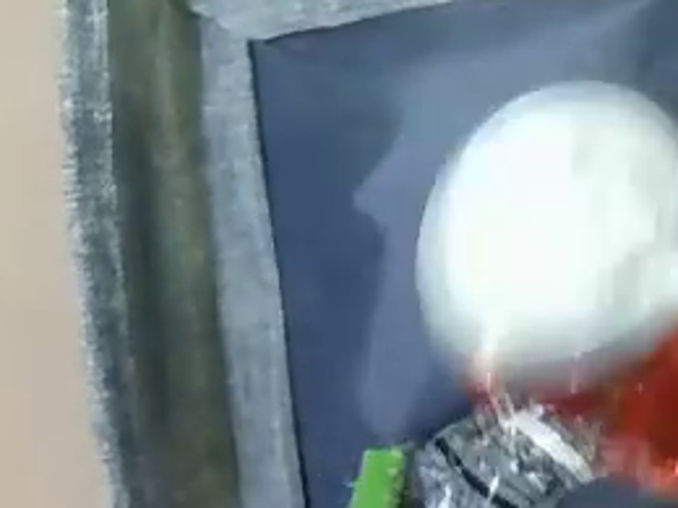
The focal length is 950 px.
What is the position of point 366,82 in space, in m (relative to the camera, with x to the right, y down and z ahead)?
(0.009, -0.060, 0.327)

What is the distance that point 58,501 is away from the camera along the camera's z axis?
1.286ft

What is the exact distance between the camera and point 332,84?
33.1cm

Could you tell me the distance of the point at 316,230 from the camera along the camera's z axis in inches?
13.23

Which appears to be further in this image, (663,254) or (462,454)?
(462,454)

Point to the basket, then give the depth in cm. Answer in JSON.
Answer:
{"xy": [131, 386], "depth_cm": 30.5}

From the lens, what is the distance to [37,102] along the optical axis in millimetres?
383

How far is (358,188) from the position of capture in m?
0.330

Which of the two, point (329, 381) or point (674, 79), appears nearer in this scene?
point (674, 79)

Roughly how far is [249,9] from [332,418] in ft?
0.493

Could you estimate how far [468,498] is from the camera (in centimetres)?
28.6

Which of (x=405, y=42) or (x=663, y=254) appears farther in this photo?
(x=405, y=42)

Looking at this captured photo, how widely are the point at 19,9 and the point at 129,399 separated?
18.7cm

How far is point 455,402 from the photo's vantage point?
0.324 meters

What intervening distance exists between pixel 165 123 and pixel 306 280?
0.076 m

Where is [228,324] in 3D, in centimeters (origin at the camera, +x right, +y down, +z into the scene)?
(-4.1, 2.6, 34.8)

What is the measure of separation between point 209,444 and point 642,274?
17.3 cm

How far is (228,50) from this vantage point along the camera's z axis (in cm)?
33.8
